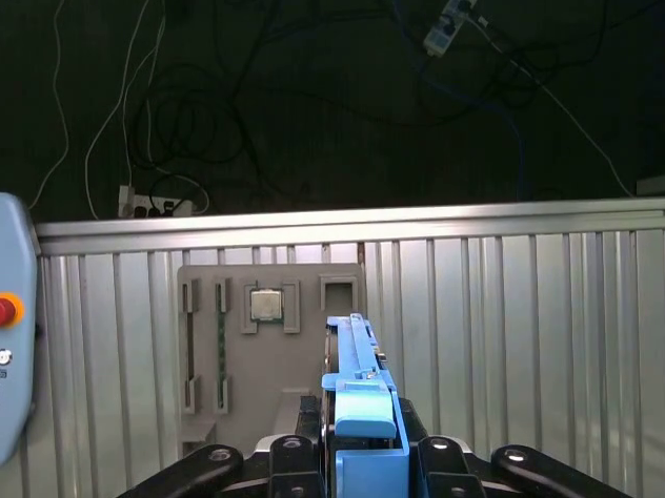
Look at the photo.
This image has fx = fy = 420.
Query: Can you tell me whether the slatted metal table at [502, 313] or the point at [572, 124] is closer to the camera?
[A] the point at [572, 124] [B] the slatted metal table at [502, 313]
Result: [B] the slatted metal table at [502, 313]
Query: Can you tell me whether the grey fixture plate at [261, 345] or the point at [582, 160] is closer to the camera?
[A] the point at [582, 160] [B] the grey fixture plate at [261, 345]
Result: [B] the grey fixture plate at [261, 345]
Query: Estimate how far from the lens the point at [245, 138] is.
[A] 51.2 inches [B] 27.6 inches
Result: [A] 51.2 inches
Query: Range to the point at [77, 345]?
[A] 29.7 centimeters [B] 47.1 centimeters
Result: [B] 47.1 centimeters
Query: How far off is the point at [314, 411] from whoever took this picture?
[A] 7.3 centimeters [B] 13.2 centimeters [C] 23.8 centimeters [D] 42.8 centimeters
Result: [B] 13.2 centimeters
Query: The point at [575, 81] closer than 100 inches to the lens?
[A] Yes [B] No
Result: [A] Yes
